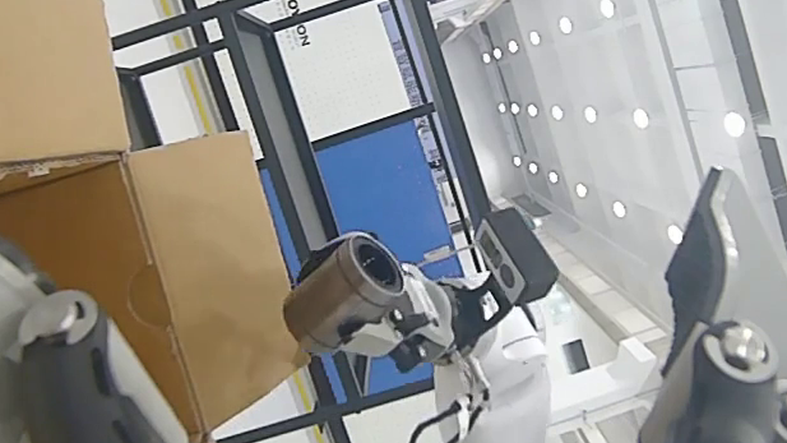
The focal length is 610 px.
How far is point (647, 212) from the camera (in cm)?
681.4
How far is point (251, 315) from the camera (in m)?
0.533
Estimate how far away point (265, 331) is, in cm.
54.3
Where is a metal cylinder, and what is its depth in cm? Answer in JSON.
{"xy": [356, 285], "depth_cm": 40.2}
